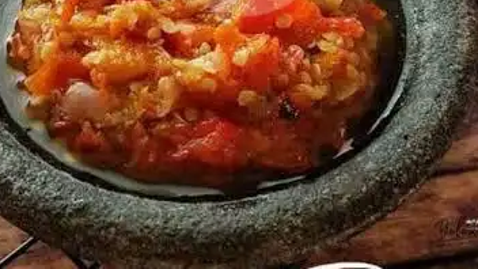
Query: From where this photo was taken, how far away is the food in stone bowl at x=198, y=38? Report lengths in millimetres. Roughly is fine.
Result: That's 540 millimetres.
